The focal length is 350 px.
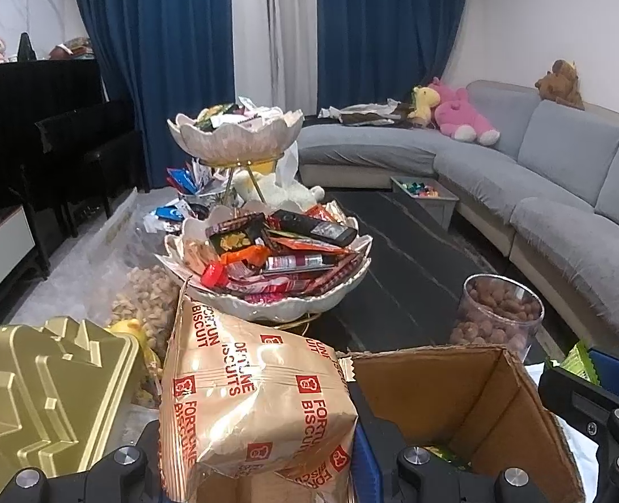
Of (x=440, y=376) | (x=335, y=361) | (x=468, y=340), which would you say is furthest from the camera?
(x=468, y=340)

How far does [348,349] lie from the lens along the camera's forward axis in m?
0.45

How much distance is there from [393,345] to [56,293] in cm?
144.5

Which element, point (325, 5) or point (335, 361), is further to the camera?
point (325, 5)

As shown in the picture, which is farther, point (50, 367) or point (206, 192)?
point (206, 192)

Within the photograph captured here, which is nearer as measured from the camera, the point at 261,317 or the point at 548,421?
the point at 548,421

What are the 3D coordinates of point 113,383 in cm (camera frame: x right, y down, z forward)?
(-16.7, 11.0, 24.9)

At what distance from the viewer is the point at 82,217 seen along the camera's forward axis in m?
1.86

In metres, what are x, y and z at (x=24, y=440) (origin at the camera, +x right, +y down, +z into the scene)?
(-0.195, 0.123, 0.151)

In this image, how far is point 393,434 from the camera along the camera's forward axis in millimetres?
84

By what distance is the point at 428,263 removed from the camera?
668 millimetres

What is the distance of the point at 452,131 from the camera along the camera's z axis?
2.03 metres

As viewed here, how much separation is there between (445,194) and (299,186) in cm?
116.9

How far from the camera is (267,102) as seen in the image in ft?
7.51

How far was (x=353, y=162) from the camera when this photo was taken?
1.80 meters

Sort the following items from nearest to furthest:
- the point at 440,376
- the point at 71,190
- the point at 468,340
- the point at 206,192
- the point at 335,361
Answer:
the point at 335,361
the point at 440,376
the point at 468,340
the point at 206,192
the point at 71,190

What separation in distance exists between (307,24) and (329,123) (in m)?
0.91

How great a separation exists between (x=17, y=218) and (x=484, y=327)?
1641 millimetres

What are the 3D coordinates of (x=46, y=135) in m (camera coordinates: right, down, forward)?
(-1.098, -0.553, 1.129)

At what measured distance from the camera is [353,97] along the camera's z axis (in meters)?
2.44

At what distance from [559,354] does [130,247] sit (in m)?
1.32

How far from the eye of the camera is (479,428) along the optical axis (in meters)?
0.26

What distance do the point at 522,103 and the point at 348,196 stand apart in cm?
174.3
